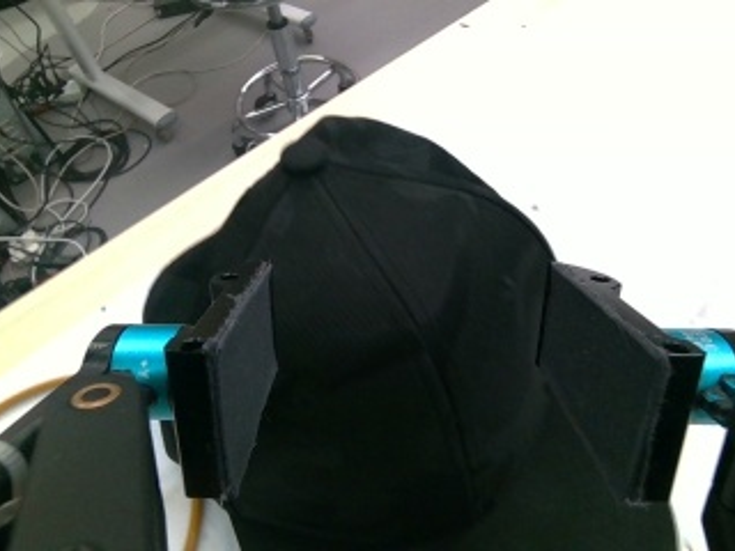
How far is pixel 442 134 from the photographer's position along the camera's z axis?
1.187 feet

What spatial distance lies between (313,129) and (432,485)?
5.14 inches

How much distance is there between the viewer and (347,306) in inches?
5.73

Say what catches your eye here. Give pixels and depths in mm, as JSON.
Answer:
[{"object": "cap", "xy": [391, 265], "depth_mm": 149}]

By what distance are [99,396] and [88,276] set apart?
1.072ft

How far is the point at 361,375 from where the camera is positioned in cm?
14.8

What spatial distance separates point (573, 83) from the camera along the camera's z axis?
37.9cm

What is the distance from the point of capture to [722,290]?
0.878ft

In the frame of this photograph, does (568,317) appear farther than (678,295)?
No

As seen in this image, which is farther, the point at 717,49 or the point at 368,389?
the point at 717,49

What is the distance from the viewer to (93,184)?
1.325 meters

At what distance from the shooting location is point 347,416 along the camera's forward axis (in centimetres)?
15.4

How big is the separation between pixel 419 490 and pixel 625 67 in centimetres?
36.4

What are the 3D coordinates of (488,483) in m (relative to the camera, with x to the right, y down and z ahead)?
(0.042, 0.073, 0.174)

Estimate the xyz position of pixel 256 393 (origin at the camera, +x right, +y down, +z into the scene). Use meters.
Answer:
(-0.020, 0.021, 0.090)

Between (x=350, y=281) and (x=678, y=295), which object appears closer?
(x=350, y=281)

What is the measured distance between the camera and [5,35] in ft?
6.089

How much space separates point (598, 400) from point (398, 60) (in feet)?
1.418
